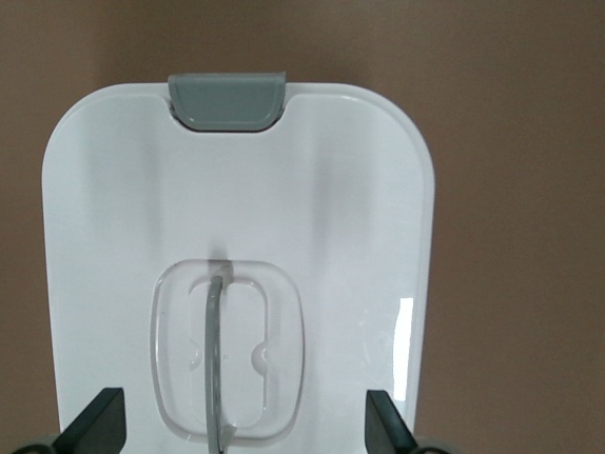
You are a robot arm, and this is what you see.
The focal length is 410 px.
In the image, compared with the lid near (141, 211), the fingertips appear lower.
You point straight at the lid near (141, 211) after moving 7cm left and 8cm up.
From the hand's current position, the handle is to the left.
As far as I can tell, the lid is 24cm from the camera.
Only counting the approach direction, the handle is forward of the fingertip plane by 9cm.
